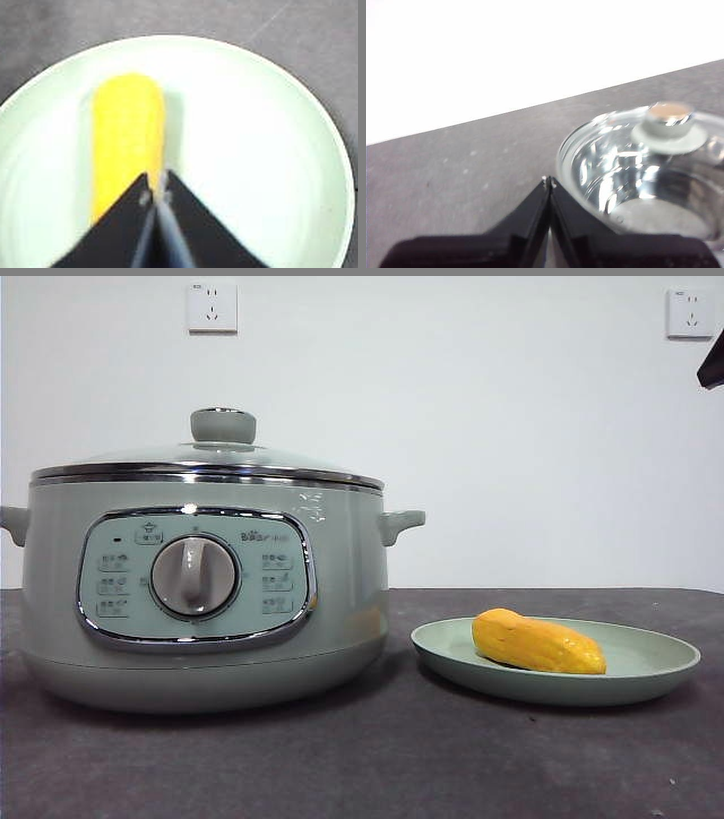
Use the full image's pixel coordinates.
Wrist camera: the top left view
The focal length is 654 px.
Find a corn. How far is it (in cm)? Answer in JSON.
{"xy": [125, 137], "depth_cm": 33.1}
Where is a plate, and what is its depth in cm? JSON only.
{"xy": [277, 152], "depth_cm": 35.4}
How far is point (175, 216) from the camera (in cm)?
10.8
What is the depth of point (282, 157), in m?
0.352
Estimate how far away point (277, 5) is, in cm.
43.9
